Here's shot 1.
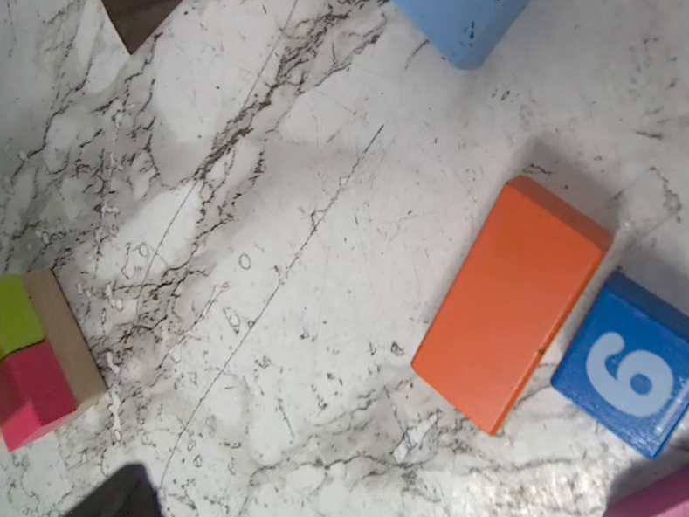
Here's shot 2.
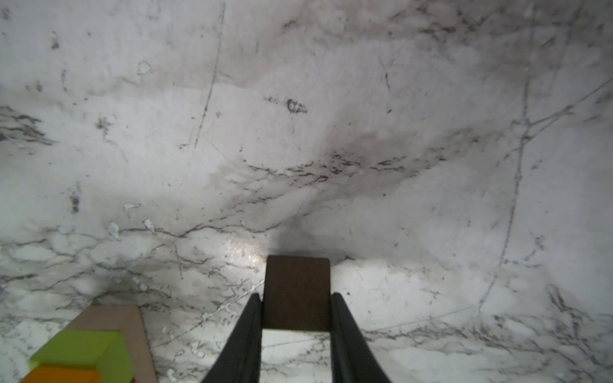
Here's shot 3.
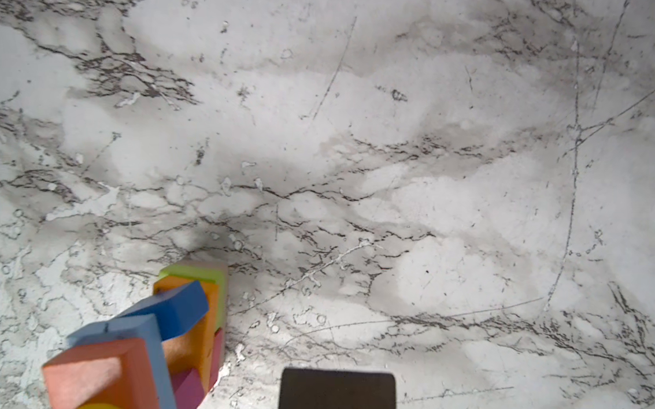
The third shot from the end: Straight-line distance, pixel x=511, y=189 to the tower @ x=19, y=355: 21 cm.
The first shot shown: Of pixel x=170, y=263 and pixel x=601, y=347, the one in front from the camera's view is pixel x=601, y=347.
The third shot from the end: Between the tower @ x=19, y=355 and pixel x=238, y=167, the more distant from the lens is the tower @ x=19, y=355.
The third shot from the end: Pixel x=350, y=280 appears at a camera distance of 20 cm.
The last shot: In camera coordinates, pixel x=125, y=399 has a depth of 13 cm.
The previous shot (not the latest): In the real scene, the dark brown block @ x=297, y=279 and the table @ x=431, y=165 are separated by 8 cm, point to point.
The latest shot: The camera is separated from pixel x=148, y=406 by 13 cm.
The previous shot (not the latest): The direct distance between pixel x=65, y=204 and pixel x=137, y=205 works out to 4 cm.
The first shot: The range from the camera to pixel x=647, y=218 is 14 cm.
